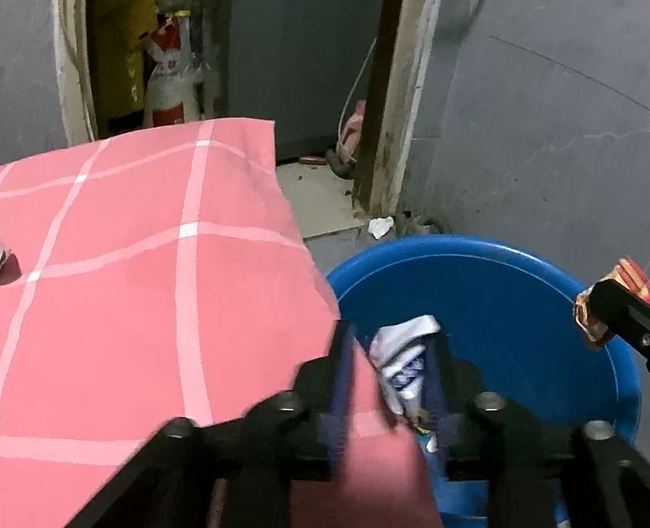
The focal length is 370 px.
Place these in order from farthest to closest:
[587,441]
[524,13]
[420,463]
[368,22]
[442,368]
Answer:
[368,22] > [524,13] > [420,463] > [442,368] > [587,441]

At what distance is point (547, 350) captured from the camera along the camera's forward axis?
0.303 meters

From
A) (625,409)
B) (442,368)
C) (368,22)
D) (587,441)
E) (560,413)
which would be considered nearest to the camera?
(587,441)

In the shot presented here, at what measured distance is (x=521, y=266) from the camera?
0.311 m

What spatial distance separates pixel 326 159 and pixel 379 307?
0.996 metres

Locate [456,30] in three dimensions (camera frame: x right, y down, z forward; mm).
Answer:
(282, -531, 667)

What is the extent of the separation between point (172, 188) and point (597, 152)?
634mm

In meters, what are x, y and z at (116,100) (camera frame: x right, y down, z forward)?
(-0.928, -0.661, 1.271)

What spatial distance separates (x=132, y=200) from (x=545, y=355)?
14.68 inches

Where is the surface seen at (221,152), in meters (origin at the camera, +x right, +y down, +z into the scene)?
(-0.074, -0.076, 0.240)

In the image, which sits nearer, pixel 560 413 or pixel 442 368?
pixel 442 368

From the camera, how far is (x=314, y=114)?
111.2 cm

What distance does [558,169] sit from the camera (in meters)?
0.566

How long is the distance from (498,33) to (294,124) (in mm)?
693

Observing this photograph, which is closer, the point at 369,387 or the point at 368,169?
the point at 369,387

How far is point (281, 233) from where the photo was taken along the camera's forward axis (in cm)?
19.1

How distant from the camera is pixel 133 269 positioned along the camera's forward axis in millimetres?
159

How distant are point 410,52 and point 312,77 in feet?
1.325

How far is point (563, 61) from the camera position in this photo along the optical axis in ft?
1.557

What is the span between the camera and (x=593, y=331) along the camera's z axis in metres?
0.133

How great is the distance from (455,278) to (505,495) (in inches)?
12.22

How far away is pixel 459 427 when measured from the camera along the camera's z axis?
7.3 centimetres

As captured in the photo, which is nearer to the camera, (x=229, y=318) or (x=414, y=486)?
(x=414, y=486)
